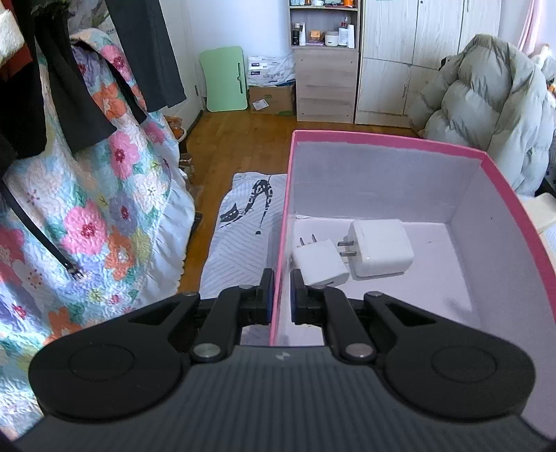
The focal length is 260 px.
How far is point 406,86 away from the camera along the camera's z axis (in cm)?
154.5

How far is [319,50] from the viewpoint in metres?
1.49

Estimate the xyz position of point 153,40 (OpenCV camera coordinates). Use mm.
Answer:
(-361, -508, 553)

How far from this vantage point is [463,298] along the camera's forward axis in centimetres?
20.3

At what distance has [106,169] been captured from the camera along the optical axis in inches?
27.29

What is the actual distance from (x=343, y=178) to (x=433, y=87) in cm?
114.9

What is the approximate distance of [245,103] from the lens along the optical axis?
2111 millimetres

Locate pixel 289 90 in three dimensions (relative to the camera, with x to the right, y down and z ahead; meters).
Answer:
(0.090, -0.975, 1.828)

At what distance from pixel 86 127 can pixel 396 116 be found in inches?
77.71

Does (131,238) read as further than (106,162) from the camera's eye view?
Yes

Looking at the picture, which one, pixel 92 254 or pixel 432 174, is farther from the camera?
pixel 92 254

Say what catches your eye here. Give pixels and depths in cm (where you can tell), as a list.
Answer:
- puffy grey coat (487, 104): 61.3 cm
- patterned cloth (243, 223): 28.0 cm
- pink box (504, 177)
- floral quilt (104, 209): 65.7 cm

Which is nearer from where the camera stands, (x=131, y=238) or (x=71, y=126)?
(x=71, y=126)

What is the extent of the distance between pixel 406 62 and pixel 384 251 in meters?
1.81

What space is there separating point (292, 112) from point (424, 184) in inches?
76.00

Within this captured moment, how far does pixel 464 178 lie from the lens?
21.2 cm

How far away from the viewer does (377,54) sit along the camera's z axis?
4.634 feet

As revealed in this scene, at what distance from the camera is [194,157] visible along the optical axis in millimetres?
1673
